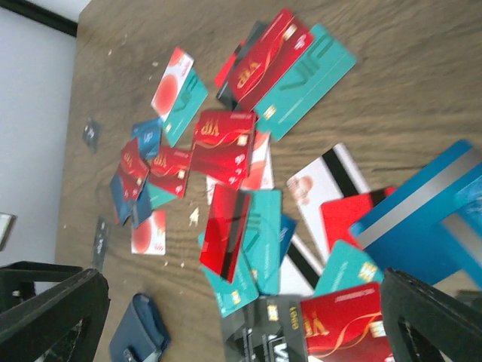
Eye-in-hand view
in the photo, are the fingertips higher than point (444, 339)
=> yes
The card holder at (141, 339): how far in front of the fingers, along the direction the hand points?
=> 15.4 cm
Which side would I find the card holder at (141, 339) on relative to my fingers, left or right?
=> left
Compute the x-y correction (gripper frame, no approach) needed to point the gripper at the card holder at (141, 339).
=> left by 11.7 cm, down by 23.8 cm
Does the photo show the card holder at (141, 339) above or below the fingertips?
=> below
